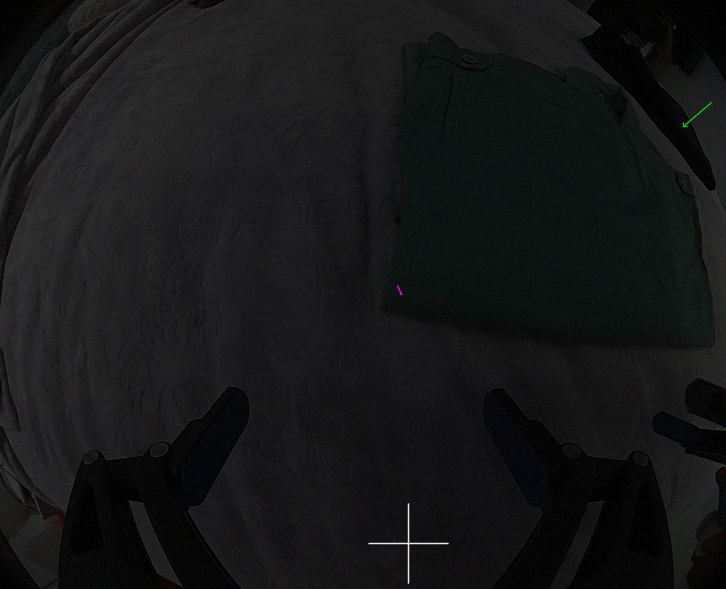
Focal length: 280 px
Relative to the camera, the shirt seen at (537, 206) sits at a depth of 17.3 cm.
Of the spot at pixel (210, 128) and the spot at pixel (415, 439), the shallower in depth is the spot at pixel (415, 439).
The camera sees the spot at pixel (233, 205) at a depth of 17.9 cm.
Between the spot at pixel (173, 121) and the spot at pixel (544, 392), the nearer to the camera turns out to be the spot at pixel (544, 392).
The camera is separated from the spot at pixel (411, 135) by 18.6 cm.
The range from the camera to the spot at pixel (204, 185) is 18.3 cm.
